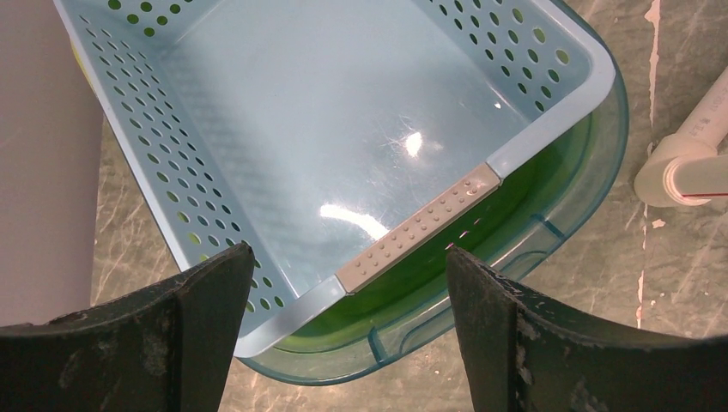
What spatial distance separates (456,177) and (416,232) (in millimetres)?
101

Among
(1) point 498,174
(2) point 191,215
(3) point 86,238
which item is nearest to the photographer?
(1) point 498,174

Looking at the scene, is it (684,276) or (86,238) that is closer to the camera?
(684,276)

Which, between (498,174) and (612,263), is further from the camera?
(612,263)

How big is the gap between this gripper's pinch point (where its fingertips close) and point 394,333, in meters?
0.06

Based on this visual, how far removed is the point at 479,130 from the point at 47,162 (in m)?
0.39

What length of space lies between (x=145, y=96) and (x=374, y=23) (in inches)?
6.84

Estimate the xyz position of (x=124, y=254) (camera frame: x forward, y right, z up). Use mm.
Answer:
(373, -242, -47)

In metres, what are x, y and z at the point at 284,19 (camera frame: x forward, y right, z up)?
(0.299, -0.064, 0.153)

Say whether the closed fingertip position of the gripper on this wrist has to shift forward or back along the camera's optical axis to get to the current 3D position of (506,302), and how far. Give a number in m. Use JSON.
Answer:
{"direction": "back", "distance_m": 0.061}

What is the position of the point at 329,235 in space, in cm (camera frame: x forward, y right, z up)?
(25.4, -2.3, -1.9)

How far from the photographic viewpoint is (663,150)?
0.843 feet

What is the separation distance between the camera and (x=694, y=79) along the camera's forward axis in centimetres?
27.8

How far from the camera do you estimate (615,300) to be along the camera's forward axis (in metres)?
0.29

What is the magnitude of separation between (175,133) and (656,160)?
34.0 centimetres

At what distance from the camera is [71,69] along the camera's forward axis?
36.4cm

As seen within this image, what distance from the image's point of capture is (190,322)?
0.10m

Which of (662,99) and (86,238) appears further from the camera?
(86,238)

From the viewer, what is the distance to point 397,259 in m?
0.16

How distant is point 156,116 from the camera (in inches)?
10.07

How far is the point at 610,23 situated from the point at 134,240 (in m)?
0.47

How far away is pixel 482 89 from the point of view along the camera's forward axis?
244mm

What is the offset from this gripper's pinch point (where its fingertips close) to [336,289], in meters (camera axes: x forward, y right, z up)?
(0.009, -0.005, -0.017)

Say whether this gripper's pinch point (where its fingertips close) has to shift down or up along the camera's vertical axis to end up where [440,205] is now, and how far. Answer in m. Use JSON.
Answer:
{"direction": "up", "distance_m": 0.019}

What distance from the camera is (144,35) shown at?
0.30 metres

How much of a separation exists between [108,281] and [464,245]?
357 millimetres

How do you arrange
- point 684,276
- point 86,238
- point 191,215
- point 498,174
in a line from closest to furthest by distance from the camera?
point 498,174, point 191,215, point 684,276, point 86,238
